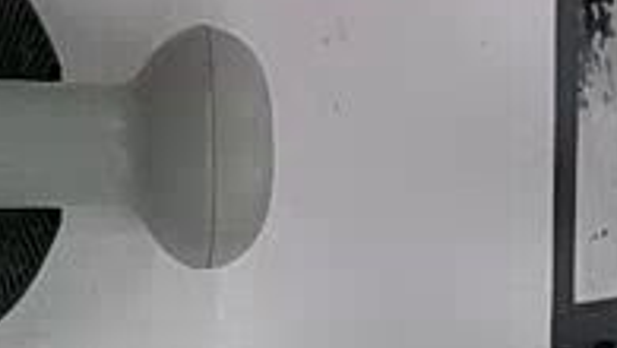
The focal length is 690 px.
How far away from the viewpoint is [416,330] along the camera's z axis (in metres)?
0.362

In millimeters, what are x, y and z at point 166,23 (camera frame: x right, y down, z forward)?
(-53, -56, 249)

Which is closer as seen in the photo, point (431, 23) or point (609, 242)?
point (431, 23)

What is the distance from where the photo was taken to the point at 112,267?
0.778 ft

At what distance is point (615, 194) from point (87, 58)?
8.097 feet

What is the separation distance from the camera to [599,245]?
7.619 ft

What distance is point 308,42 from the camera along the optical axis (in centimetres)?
30.2

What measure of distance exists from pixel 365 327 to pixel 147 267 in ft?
0.416

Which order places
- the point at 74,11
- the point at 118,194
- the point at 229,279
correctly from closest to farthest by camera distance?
the point at 118,194 → the point at 74,11 → the point at 229,279

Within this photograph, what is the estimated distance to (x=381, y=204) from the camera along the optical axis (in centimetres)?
33.9

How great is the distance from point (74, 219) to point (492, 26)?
11.06 inches

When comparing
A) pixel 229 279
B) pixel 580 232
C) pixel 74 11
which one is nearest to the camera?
pixel 74 11

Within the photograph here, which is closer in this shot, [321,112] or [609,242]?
[321,112]

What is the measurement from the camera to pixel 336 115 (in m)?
0.316

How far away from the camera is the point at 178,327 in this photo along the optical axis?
0.845ft

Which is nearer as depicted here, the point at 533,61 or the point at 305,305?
the point at 305,305

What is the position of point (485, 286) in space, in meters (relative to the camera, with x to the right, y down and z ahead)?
(0.102, 0.065, 0.407)

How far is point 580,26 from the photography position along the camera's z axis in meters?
2.220

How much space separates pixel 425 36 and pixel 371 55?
4.6 cm

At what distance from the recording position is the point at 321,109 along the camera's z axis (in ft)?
1.013

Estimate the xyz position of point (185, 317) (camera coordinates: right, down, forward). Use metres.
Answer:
(-0.047, 0.054, 0.260)

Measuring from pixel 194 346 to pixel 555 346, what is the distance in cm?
205.8

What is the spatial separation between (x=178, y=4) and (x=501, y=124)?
23.5 cm
